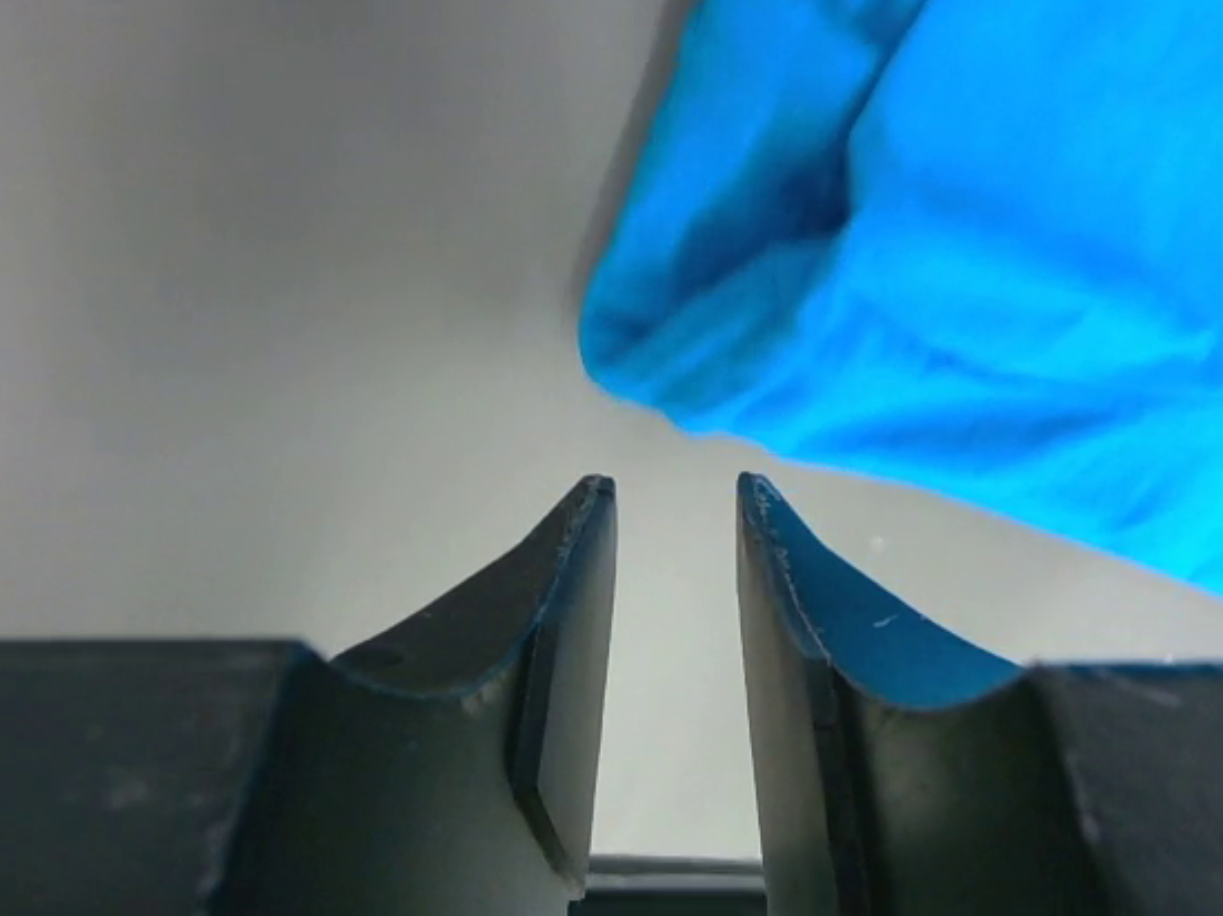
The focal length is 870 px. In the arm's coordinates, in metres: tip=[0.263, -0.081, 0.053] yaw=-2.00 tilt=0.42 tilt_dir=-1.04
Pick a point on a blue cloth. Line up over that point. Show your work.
Blue cloth: at (995, 225)
Spot straight below the gripper: (633, 397)
Error right in the image ≈ 0.077 m
Error up in the image ≈ 0.030 m
Image right, in the arm's axes = (cos(yaw), sin(yaw)) = (cos(-2.00), sin(-2.00)) = (-0.416, -0.909)
Image up, in the arm's axes = (-sin(yaw), cos(yaw)) = (0.909, -0.416)
Move = error right × image right + error up × image up = 0.077 × (-0.416, -0.909) + 0.030 × (0.909, -0.416) = (-0.005, -0.082) m
Goal = tip + move = (0.263, -0.081) + (-0.005, -0.082) = (0.258, -0.163) m
Distance to move = √((-0.005)² + (-0.082)²) = 0.082 m
Lined up before moving (within 0.02 m)? 0.082 ≥ 0.02, so no
